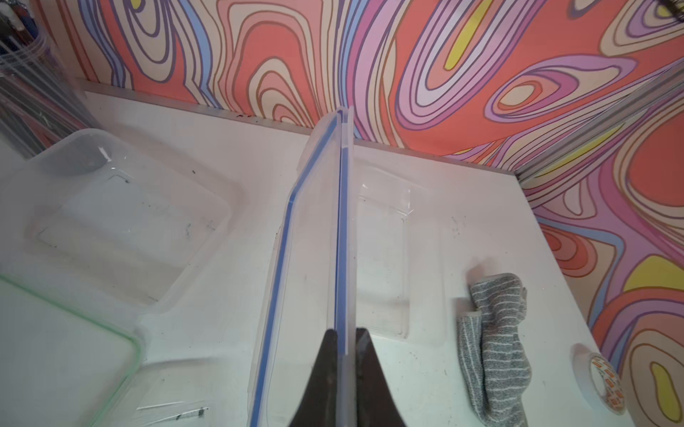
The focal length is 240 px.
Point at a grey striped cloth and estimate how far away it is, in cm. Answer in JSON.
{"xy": [495, 365], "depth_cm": 36.5}
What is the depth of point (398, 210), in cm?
48.0
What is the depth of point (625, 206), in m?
0.54
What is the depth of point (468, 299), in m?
0.45
